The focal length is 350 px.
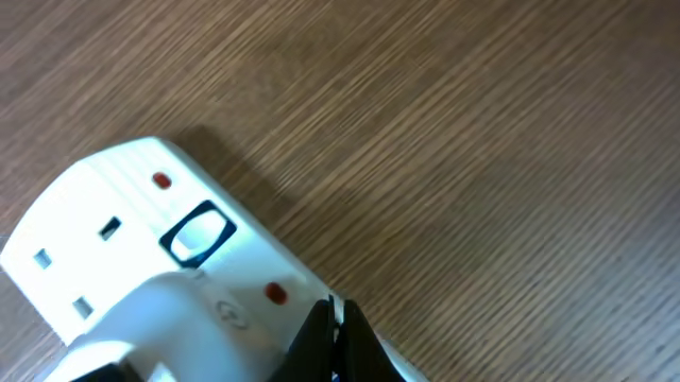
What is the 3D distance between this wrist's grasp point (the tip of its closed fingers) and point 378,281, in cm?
3.1

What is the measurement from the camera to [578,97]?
0.123m

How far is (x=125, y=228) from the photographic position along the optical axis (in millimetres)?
109

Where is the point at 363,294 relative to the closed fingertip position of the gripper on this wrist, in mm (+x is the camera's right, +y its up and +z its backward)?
(10, -2, -27)

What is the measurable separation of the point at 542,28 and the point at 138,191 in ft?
0.512

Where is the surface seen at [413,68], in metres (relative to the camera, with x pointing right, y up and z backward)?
(0.030, 0.047, -0.133)

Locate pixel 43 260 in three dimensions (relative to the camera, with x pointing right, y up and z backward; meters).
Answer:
(-0.096, -0.023, -0.111)

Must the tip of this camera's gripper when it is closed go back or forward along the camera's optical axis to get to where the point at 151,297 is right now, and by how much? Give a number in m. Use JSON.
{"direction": "back", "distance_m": 0.018}

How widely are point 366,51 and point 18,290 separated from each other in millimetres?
171

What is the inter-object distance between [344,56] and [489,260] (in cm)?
9.4

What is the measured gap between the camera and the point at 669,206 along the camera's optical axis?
114mm

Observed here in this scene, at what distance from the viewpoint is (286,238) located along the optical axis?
129 mm

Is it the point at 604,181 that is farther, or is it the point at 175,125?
the point at 175,125

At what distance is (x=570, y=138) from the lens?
4.76 inches

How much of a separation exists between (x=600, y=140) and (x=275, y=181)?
0.118m

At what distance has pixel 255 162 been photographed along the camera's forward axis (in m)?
0.135

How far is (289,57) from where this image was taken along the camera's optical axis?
5.51 inches

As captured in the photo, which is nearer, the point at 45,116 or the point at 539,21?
the point at 539,21

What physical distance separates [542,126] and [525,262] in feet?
0.160

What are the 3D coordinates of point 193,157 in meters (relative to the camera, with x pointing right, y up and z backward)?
(-0.058, 0.013, -0.138)

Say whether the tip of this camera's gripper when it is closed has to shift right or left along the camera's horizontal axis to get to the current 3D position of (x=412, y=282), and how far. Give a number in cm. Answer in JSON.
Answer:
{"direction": "right", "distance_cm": 2.7}

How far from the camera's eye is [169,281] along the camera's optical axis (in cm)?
8.1

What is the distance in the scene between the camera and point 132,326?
0.072 meters

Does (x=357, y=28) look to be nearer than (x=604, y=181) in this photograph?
No

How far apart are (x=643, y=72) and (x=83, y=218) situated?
19.8cm
